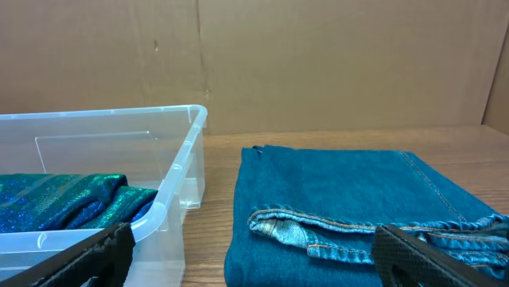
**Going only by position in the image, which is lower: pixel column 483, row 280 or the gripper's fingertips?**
pixel column 483, row 280

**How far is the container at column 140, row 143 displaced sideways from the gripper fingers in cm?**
left: 18.8

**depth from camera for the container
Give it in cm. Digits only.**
42.8

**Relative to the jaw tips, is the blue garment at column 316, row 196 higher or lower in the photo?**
higher

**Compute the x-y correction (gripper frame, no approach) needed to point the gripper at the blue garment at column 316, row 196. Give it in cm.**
right: 8.2, down: 12.9

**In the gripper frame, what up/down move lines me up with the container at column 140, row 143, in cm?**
down: 10.8

